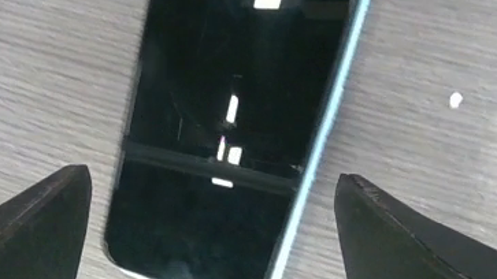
To reach the phone seen at <259, 2>, the hand has to go right.
Along the tool axis, the phone seen at <259, 2> sits beyond the tool tip by 2.9 inches.
